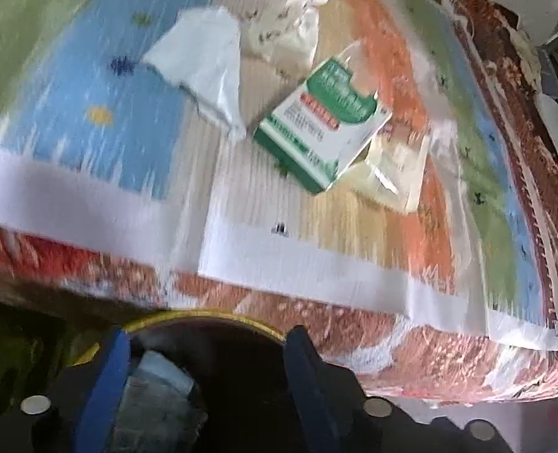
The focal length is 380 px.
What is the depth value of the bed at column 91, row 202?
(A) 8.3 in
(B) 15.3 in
A
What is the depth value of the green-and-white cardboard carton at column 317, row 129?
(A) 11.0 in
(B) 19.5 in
A
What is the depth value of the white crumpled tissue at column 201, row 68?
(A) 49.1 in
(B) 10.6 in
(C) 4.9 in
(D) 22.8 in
B
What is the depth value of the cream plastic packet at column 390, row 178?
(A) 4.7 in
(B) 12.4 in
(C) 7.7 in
B
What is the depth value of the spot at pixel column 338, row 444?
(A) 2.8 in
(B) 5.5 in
A
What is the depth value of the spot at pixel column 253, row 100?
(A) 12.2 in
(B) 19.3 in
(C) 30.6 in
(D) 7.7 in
A
